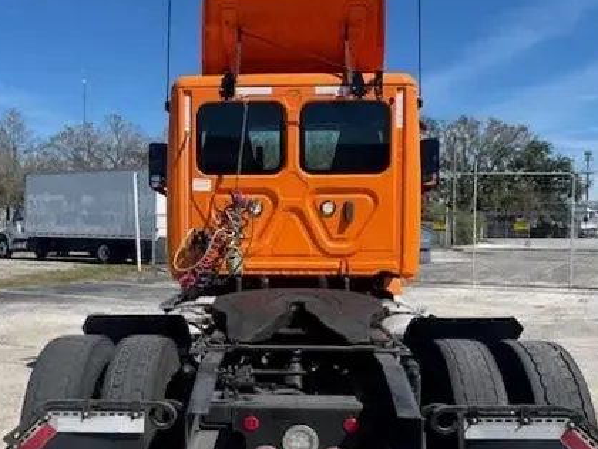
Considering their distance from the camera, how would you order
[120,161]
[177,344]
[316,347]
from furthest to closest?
[120,161]
[177,344]
[316,347]

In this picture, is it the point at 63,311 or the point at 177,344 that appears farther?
the point at 63,311

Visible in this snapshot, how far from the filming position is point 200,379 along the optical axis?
3.59 metres

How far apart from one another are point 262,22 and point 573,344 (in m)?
7.30

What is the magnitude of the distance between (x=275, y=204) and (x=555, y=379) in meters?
2.49

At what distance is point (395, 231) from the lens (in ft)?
18.1

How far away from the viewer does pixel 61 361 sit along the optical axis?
3.83m

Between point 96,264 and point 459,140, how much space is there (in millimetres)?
44792

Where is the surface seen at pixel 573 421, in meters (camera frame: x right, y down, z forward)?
(1.13, 0.81, 3.22)

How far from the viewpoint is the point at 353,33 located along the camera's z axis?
237 inches

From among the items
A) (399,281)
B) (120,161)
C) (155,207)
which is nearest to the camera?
(399,281)

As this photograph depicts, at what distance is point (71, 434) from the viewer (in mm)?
3280

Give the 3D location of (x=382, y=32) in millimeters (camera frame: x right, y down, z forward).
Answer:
(625, -1443, 6024)

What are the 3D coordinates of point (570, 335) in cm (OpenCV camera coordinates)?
(412, 169, 1194)

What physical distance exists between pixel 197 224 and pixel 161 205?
23.9 meters

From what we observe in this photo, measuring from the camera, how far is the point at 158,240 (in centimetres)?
2904

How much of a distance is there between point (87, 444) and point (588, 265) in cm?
2774

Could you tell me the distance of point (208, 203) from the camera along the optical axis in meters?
5.58

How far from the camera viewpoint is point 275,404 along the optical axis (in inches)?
131

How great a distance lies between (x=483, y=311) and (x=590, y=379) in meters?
6.57

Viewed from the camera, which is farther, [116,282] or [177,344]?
[116,282]

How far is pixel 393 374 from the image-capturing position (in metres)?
3.63
